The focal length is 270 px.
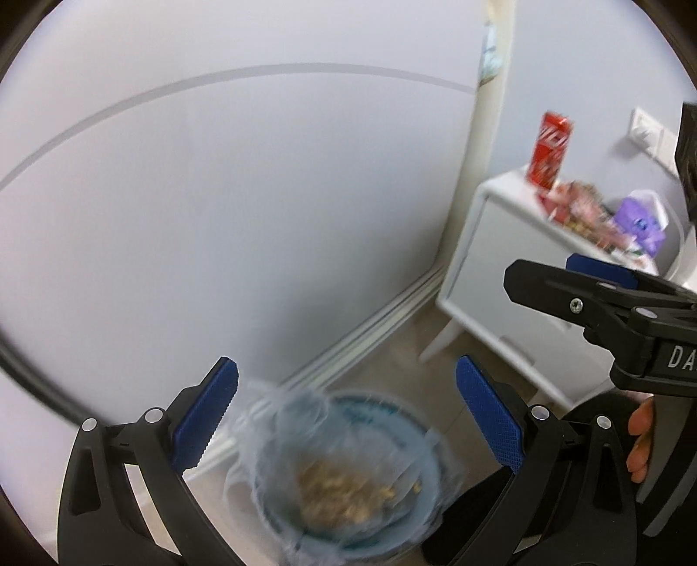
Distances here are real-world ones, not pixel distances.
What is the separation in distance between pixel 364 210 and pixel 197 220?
0.259 meters

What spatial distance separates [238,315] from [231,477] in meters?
0.381

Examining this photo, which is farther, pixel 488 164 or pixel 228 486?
pixel 488 164

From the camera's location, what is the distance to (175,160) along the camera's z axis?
0.179m

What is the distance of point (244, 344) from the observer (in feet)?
1.246

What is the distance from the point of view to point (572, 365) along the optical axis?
1.068 ft

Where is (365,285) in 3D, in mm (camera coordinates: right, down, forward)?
(40, 1, 558)

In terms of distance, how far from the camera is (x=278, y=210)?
0.296 m

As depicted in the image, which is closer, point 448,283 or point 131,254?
point 131,254

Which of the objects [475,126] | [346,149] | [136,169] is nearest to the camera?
[136,169]

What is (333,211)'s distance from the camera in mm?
364

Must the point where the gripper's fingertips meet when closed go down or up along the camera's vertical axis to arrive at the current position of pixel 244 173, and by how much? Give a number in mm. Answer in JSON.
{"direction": "up", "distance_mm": 144}

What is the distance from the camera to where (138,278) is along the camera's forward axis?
0.206 m

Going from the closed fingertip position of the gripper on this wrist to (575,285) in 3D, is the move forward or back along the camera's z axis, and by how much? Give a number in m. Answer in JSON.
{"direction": "back", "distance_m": 0.059}

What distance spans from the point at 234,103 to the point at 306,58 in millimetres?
91

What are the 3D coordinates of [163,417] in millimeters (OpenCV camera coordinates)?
(-55, 40, 60)

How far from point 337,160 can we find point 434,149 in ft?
0.826

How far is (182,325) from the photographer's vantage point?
0.276m

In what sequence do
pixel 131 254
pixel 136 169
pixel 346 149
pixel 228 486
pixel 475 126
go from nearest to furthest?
pixel 136 169 → pixel 131 254 → pixel 346 149 → pixel 228 486 → pixel 475 126

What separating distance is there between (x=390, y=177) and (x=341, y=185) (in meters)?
0.109

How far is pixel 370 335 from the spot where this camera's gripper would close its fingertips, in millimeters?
558

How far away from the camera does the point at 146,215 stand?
0.184 metres

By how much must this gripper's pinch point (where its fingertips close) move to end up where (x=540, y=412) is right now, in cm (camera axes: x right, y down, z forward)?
(6.1, 0.5, -6.9)

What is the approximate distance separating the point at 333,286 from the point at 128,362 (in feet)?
1.140

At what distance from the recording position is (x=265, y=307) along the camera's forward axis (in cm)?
37.3

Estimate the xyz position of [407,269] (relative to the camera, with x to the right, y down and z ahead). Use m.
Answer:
(0.155, -0.038, 0.675)

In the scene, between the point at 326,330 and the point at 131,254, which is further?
the point at 326,330
